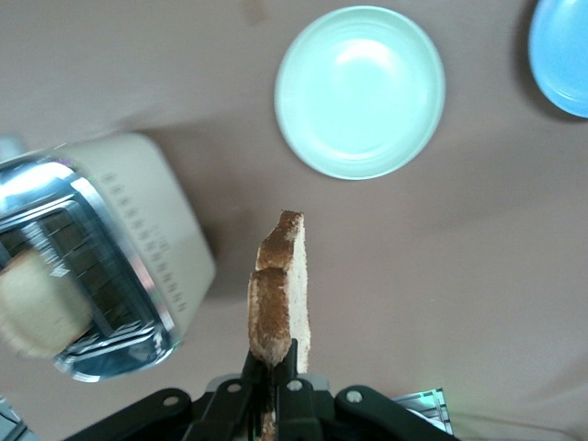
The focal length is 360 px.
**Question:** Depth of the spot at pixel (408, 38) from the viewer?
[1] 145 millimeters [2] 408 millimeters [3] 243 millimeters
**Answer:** 2

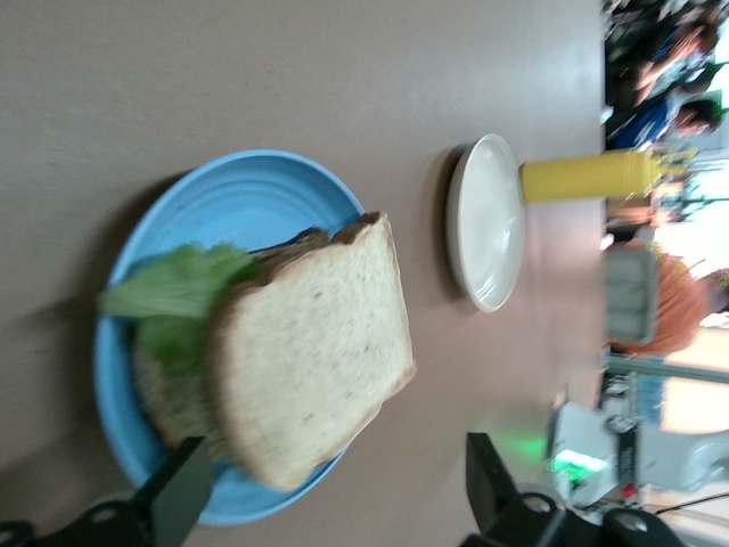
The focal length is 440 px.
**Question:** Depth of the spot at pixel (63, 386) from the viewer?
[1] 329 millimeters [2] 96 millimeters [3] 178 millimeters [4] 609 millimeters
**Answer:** 3

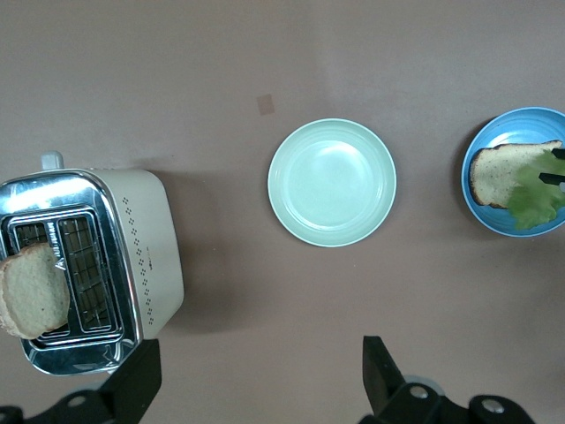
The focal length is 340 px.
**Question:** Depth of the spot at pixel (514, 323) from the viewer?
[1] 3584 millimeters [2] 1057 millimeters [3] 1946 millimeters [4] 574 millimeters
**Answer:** 4

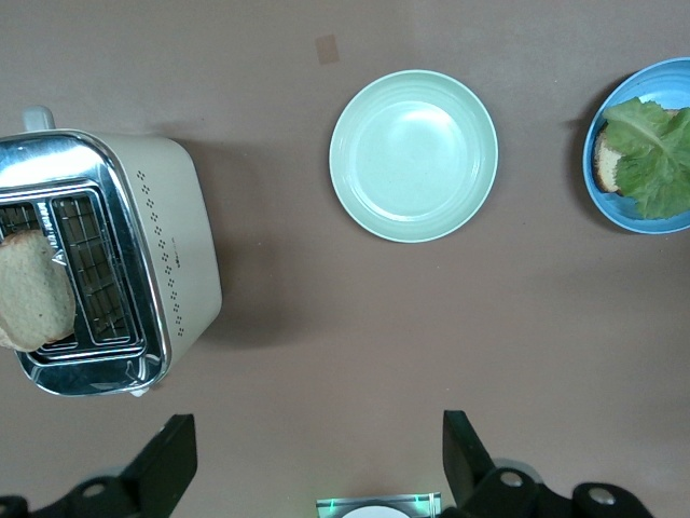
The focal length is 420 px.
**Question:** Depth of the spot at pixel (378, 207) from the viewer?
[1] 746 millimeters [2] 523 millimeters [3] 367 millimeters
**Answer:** 2

